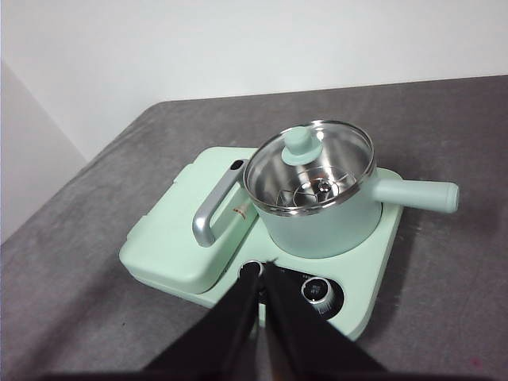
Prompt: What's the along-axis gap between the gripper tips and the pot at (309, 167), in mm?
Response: 295mm in the pointing direction.

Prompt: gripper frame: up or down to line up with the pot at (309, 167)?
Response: Shift down.

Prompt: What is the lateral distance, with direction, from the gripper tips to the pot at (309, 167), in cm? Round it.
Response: 6cm to the right, roughly.

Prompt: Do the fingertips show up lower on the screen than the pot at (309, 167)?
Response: Yes.

